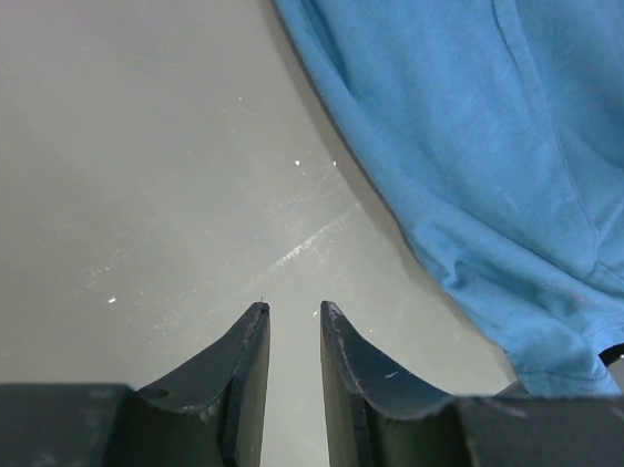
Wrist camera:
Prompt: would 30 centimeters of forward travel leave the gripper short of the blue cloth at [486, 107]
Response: No

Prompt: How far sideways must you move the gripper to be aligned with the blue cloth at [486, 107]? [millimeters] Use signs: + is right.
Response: +106

